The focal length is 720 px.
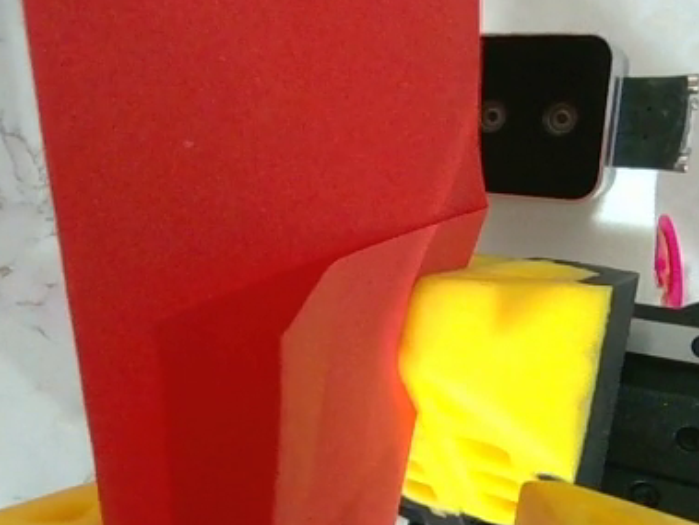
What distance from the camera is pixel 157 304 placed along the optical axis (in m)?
0.066

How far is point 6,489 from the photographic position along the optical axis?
270mm

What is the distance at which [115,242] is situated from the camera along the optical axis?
0.061 metres

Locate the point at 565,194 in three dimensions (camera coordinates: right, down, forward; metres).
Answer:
(0.056, -0.018, 0.189)

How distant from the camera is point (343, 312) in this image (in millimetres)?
96

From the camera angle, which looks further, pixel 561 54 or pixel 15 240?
pixel 15 240

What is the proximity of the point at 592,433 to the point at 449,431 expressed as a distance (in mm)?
24

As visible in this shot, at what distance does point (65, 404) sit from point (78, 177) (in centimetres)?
28.1

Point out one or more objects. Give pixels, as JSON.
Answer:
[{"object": "folded paper", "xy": [262, 221]}]

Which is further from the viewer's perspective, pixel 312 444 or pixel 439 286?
pixel 439 286

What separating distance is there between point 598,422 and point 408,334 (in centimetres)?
3.9

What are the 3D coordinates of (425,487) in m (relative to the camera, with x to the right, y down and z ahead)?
(0.016, 0.047, 0.149)

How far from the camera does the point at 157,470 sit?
6.7 centimetres

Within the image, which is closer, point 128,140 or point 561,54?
point 128,140

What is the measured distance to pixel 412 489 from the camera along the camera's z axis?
0.151m

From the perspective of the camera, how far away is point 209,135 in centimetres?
7.0

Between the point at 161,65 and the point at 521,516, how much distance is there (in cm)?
6.9

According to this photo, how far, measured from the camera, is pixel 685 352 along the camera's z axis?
174 millimetres
